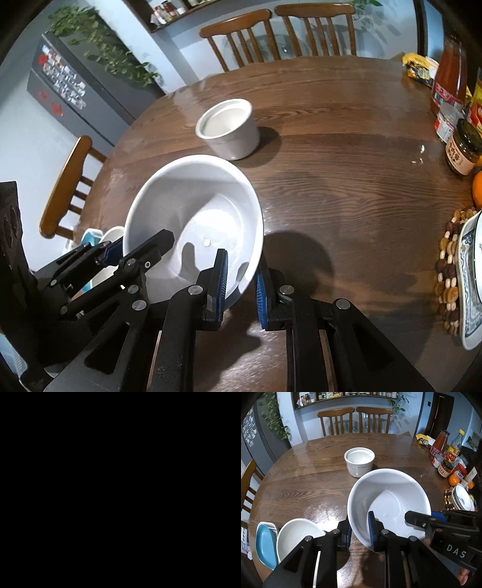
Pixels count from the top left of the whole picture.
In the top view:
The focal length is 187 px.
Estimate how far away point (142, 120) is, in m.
0.509
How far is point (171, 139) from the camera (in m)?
0.356
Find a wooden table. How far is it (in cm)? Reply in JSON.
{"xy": [346, 187], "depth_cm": 17.7}
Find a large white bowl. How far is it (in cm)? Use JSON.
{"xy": [195, 217], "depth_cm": 15.2}
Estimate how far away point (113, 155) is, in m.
0.491
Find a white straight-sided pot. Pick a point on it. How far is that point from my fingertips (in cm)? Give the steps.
Where the fingertips would meet: pixel (239, 257), depth ~ 12.9 cm
White straight-sided pot: pixel (229, 133), depth ~ 20.1 cm
Forward = object depth - fingertip depth = 20.1 - 12.9 = 7.2 cm
Right of the fingertips ~ -1.1 cm
Down from the fingertips ~ -12.0 cm
Total distance = sqrt(forward**2 + right**2 + down**2) = sqrt(7.2**2 + (-1.1)**2 + (-12.0)**2) = 14.0 cm
